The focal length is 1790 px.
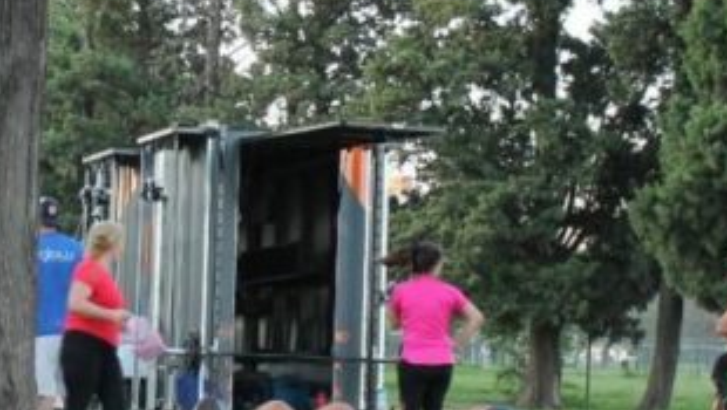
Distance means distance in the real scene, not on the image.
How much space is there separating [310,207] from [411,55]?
23.1 meters

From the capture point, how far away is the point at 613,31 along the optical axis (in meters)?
37.6

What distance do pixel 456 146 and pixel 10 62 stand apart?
32817 mm

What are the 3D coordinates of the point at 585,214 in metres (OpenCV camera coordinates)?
(4.66, 0.20, 38.61)

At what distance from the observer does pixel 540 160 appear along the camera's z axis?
3757cm

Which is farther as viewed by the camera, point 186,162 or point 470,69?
point 470,69

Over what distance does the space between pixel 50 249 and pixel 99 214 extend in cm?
354

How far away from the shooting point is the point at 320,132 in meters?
15.5

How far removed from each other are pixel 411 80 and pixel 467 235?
4075 mm

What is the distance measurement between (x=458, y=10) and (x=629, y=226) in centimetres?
599

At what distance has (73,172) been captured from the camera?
153 feet

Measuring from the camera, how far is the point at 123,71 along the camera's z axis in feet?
153

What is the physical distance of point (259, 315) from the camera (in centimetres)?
1716

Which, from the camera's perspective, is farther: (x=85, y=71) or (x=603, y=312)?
(x=85, y=71)

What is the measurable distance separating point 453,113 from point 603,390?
14.4 metres

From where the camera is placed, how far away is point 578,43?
38740mm

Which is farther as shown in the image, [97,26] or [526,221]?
[97,26]

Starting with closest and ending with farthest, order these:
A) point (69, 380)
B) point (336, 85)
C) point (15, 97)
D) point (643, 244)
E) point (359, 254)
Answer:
point (15, 97) → point (69, 380) → point (359, 254) → point (643, 244) → point (336, 85)

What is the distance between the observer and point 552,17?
38564 millimetres

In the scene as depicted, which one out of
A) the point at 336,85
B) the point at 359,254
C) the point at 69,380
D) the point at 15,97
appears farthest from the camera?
the point at 336,85

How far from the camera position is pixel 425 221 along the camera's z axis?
3885 cm

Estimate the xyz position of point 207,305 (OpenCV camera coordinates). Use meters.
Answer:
(-1.35, 0.87, 15.42)

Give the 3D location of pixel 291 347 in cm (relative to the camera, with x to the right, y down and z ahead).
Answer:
(-67, 134, 1671)
